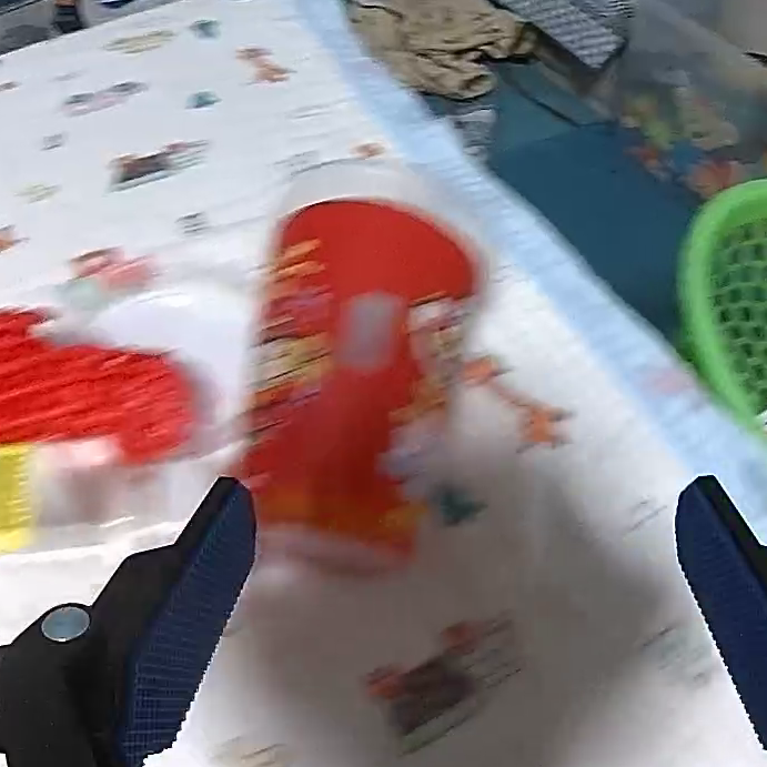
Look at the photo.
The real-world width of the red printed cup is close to 6.2 centimetres.
